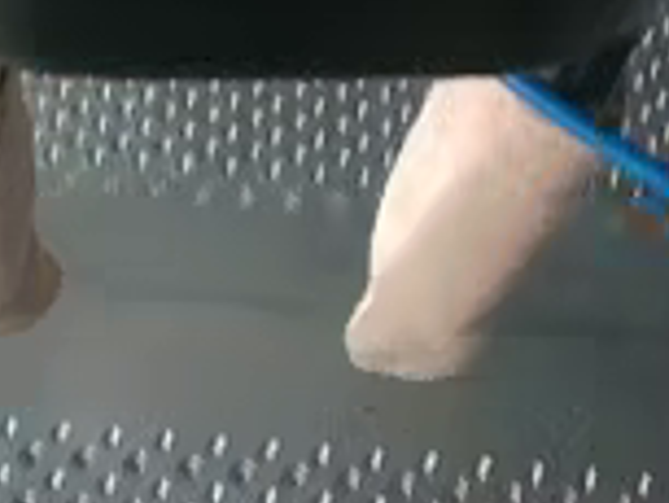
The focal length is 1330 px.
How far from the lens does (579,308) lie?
0.572 meters

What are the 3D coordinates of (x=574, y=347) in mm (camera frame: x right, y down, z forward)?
(96, 39, 560)

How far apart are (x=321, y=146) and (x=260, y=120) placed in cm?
3.1

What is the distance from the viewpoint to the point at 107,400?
51.2cm

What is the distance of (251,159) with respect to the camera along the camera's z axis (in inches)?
23.54

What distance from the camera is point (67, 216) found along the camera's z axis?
56.3cm

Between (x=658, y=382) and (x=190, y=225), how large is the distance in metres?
0.199

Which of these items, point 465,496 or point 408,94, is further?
point 408,94

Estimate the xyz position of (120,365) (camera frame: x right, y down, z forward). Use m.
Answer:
(-0.084, 0.045, 0.522)

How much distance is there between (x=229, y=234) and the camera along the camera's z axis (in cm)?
57.0

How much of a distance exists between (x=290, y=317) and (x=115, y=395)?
81mm

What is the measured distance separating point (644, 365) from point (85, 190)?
0.242m

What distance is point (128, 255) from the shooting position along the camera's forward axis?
0.555 m

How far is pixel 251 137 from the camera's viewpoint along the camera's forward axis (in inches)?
23.83

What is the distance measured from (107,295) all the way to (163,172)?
72 mm

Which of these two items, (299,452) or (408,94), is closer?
(299,452)

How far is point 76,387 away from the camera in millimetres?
514

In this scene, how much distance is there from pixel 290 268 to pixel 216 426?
0.273ft

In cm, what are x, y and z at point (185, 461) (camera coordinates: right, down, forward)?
(-5.6, 7.9, 50.2)

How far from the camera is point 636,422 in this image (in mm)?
543
